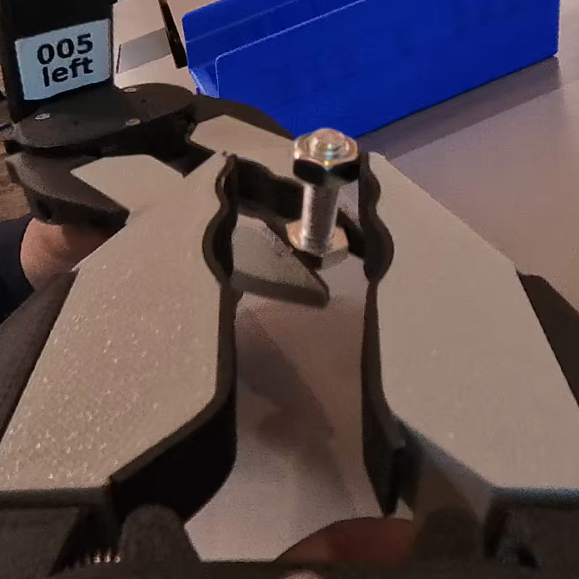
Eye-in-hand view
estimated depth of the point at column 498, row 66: 439 mm
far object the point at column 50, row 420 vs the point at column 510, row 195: the point at column 510, row 195
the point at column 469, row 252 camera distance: 98 mm
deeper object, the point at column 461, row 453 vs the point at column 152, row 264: the point at column 152, row 264
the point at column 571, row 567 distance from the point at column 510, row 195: 298 mm
